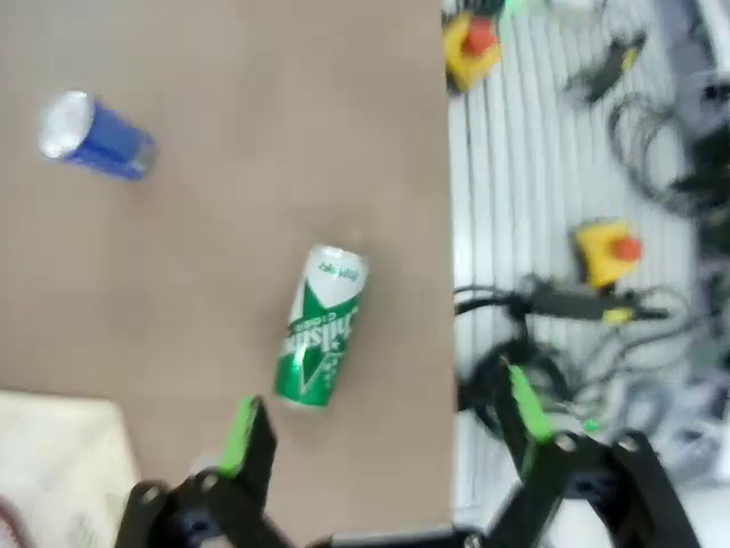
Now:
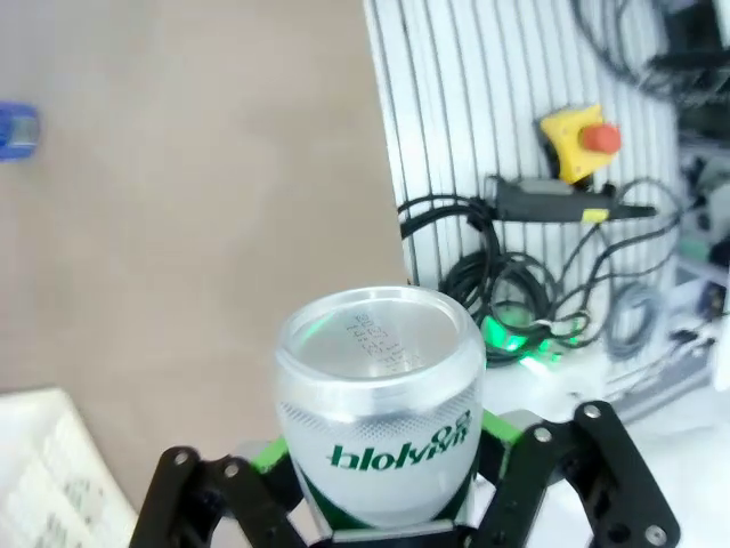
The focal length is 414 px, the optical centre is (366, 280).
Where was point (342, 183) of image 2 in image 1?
[413, 264]
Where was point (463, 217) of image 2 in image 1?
[499, 309]
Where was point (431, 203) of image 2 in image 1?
[473, 293]
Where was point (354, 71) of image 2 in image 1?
[432, 175]
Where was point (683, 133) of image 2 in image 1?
[704, 248]
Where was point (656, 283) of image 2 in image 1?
[665, 382]
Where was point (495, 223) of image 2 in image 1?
[527, 316]
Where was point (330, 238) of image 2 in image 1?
[396, 308]
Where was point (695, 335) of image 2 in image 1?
[699, 434]
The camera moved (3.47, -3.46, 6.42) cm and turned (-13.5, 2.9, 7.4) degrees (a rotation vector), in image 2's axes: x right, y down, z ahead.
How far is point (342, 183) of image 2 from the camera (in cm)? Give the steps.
Match in image 1: (413, 264)
Lens distortion: small
With the camera's turn undone = (413, 264) rotated by (13.5, -2.9, -7.4) degrees = (384, 159)
Disparity in x = 384 − 342 = 42 px
Pixels from centre = 384 − 366 = 18 px
Depth = (focal length × move right − pixels from centre × move ahead) / disparity = (414 × 3.47 − 18 × 6.42) / 42 = (1436.58 − 115.56) / 42 = 1321.02 / 42 = 31.5 cm
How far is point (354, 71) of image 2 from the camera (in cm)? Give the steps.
Match in image 1: (432, 175)
Lens distortion: too large to triangulate
Estimated depth ≈ 28.6 cm
